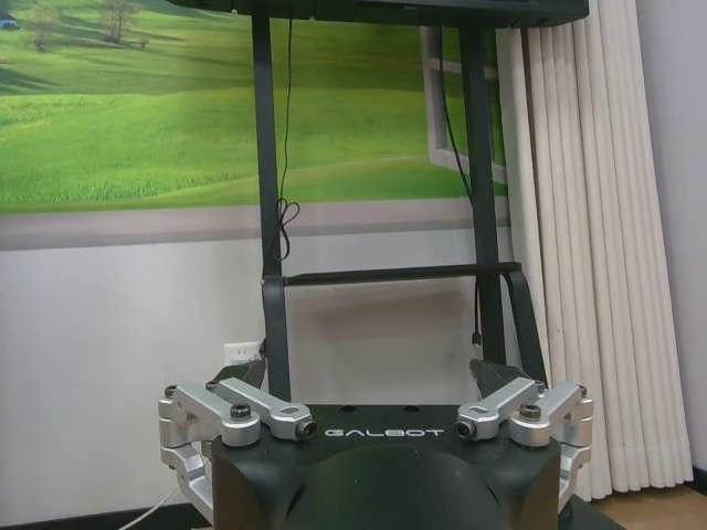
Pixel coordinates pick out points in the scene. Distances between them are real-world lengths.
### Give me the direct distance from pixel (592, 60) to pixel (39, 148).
135.9 centimeters

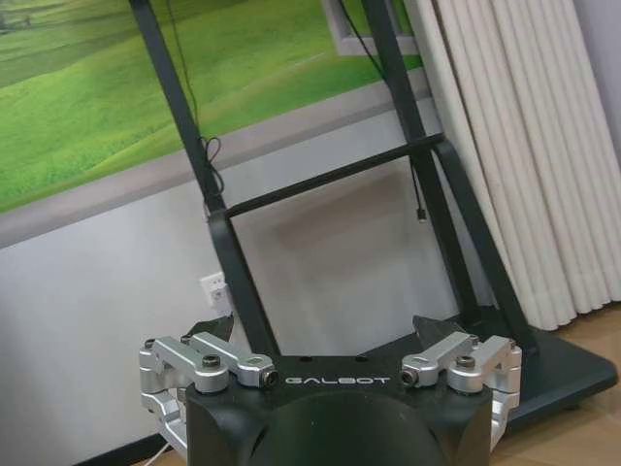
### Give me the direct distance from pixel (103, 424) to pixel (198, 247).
56.8 centimeters

